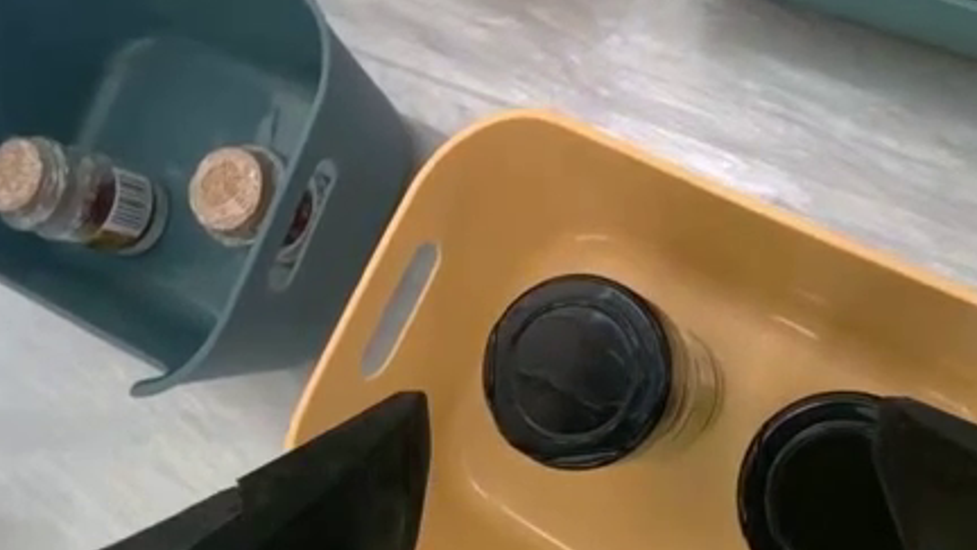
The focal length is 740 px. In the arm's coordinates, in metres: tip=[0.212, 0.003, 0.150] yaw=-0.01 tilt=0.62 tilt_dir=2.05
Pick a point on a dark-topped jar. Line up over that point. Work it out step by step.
Dark-topped jar: at (602, 376)
Going straight down, the gripper lands at: (753, 427)
Offset right in the image ≈ -0.021 m
Offset up in the image ≈ 0.011 m
Image right, in the arm's axes = (cos(yaw), sin(yaw)) = (cos(-0.01), sin(-0.01)) = (1.000, -0.010)
Image up, in the arm's axes = (-sin(yaw), cos(yaw)) = (0.010, 1.000)
Move = offset right × image right + offset up × image up = -0.021 × (1.000, -0.010) + 0.011 × (0.010, 1.000) = (-0.021, 0.011) m
New position = tip + move = (0.212, 0.003) + (-0.021, 0.011) = (0.191, 0.014) m
Length of the move = √((-0.021)² + 0.011²) = 0.024 m
Lined up already (within 0.02 m)? 0.024 ≥ 0.02, so no
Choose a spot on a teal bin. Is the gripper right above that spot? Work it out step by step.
Teal bin: at (159, 57)
Going straight down, the gripper lands at: (753, 427)
Offset right in the image ≈ -0.271 m
Offset up in the image ≈ 0.172 m
Image right, in the arm's axes = (cos(yaw), sin(yaw)) = (cos(-0.01), sin(-0.01)) = (1.000, -0.010)
Image up, in the arm's axes = (-sin(yaw), cos(yaw)) = (0.010, 1.000)
Move = offset right × image right + offset up × image up = -0.271 × (1.000, -0.010) + 0.172 × (0.010, 1.000) = (-0.269, 0.175) m
New position = tip + move = (0.212, 0.003) + (-0.269, 0.175) = (-0.057, 0.178) m
Length of the move = √((-0.269)² + 0.175²) = 0.321 m
Lined up (within 0.02 m)? 0.321 ≥ 0.02, so no
